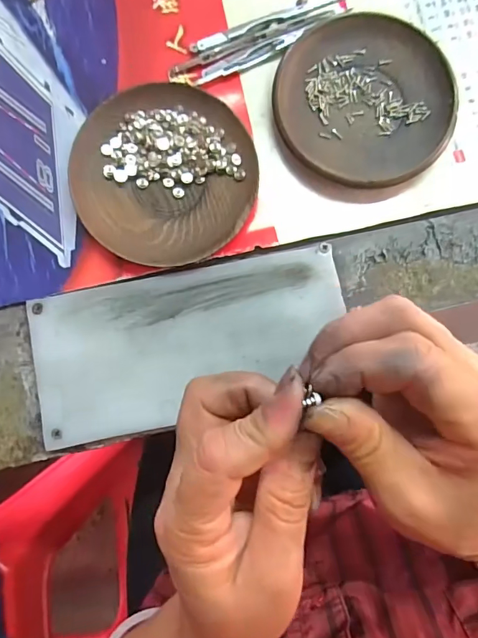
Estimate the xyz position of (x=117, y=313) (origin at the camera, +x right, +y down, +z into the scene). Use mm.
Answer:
(-76, -4, 280)

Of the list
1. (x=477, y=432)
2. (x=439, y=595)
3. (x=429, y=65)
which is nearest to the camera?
(x=477, y=432)

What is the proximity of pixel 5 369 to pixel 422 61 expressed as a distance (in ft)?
1.097

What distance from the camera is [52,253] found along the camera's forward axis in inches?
11.36

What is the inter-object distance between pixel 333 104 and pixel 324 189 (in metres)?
0.056

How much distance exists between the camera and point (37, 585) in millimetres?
486

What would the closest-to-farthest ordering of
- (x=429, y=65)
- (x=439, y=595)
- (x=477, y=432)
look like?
(x=477, y=432), (x=439, y=595), (x=429, y=65)

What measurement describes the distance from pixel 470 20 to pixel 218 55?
0.175 meters

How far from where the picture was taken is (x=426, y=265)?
0.955ft

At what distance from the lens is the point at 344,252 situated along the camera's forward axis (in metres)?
0.292

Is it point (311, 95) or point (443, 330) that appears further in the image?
point (311, 95)

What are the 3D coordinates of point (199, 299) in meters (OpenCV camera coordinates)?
(-0.025, -0.012, 0.280)

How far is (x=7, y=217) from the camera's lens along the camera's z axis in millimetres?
290

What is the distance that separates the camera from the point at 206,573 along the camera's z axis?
0.547 feet

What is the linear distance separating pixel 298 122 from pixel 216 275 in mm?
111

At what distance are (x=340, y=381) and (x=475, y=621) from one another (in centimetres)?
16.8

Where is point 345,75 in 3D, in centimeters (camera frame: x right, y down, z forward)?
(7.0, -16.1, 29.4)

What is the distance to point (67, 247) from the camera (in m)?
0.289

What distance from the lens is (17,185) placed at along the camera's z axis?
29.2 cm

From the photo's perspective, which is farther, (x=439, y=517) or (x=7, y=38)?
(x=7, y=38)

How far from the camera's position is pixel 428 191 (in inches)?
11.25

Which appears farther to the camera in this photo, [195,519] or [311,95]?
[311,95]
